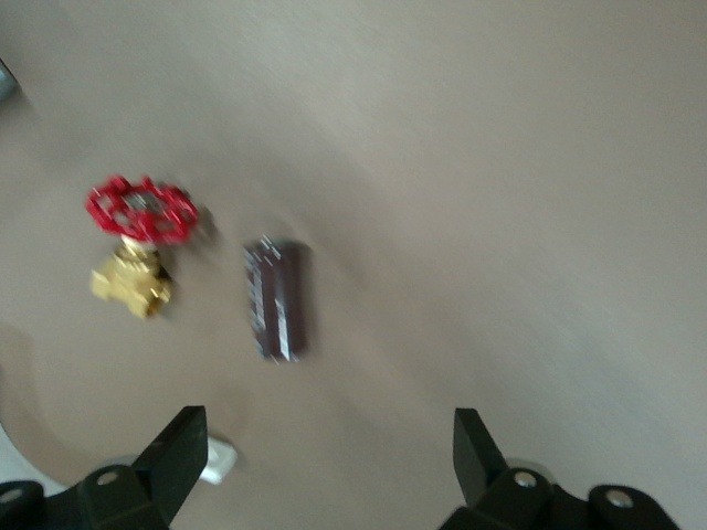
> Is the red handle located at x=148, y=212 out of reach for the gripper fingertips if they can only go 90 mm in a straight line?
Yes.
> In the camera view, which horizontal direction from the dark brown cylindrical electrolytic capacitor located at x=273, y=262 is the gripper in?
Right.
